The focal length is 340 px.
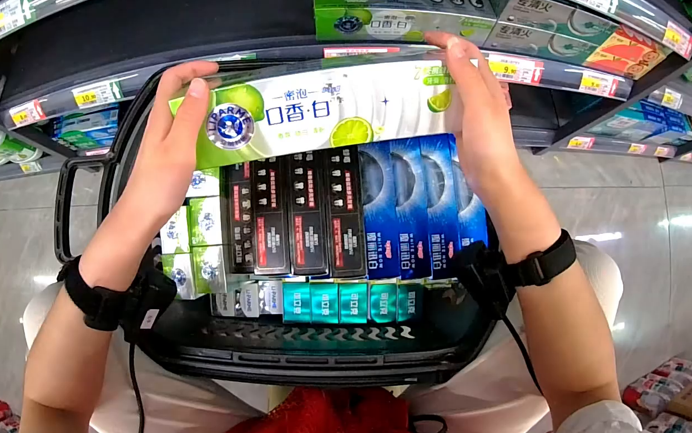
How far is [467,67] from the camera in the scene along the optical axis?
20.2 centimetres

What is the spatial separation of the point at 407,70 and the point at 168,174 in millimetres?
172

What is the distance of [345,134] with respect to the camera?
0.235 m

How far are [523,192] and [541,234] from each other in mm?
36

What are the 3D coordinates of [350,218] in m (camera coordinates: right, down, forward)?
(0.005, 0.002, 0.365)

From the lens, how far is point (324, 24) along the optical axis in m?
0.360

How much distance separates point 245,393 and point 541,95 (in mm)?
998

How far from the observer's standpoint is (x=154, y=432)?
26.5cm

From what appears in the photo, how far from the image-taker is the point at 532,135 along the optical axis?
0.752 meters

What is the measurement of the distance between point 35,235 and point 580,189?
1.635 m

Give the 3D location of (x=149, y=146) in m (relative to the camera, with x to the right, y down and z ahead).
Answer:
(-0.132, -0.047, 0.199)

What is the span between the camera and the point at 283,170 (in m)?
0.368

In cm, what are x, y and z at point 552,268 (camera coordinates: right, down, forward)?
(15.8, 4.0, 22.4)

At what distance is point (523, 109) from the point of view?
0.756m

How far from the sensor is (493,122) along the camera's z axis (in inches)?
8.17

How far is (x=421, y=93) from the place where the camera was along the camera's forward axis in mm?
225
